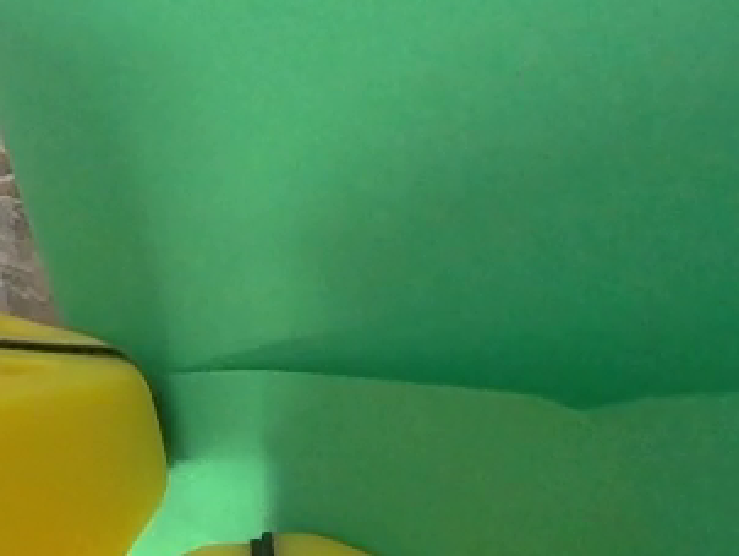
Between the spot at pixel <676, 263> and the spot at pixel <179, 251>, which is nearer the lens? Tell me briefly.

Should be the spot at pixel <676, 263>.

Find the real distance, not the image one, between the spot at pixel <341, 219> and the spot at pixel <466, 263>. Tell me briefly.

The distance is about 0.5 inches.

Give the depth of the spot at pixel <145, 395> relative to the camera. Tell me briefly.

Somewhere near 3.8 inches.

